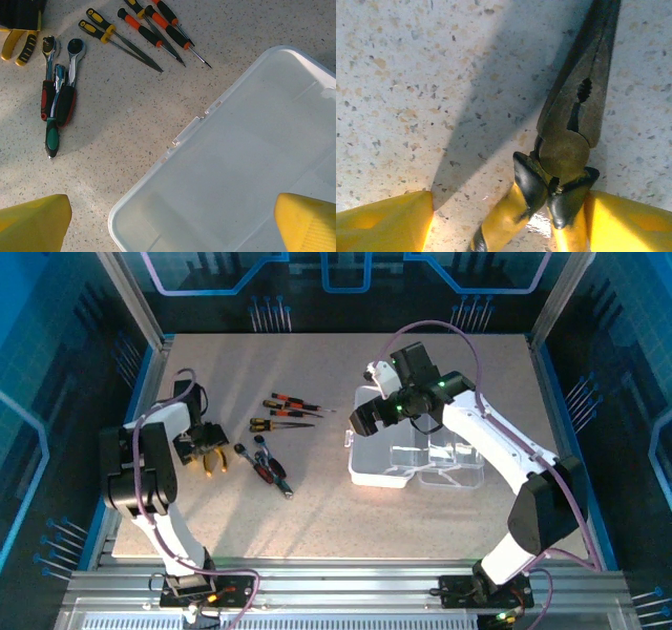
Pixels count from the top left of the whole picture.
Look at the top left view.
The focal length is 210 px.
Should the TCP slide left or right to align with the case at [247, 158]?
Going by the photo, right.

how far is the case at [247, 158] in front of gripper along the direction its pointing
14.7 cm forward.

